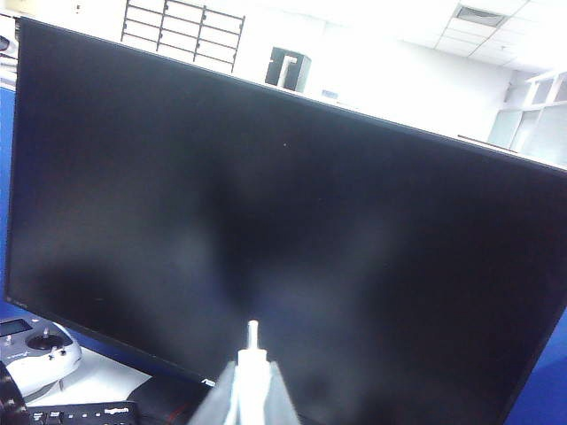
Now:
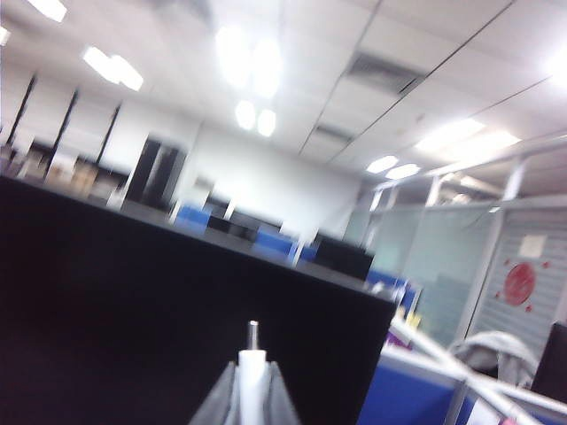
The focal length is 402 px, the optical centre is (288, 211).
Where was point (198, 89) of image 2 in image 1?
out of view
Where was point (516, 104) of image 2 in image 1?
out of view
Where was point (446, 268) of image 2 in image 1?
out of view
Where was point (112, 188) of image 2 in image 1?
hidden
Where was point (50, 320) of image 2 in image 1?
[219, 201]
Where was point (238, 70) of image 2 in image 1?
out of view
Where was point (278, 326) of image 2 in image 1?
[458, 213]
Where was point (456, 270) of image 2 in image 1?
out of view
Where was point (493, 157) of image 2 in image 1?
out of view
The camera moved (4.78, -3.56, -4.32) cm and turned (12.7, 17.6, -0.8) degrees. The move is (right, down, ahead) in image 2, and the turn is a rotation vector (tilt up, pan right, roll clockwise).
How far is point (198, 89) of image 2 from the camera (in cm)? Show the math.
Match in image 1: out of view, so can't triangulate
Depth by eye ≈ 457.0 cm
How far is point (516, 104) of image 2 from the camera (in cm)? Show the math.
Match in image 1: out of view, so can't triangulate
Depth by eye ≈ 289.5 cm
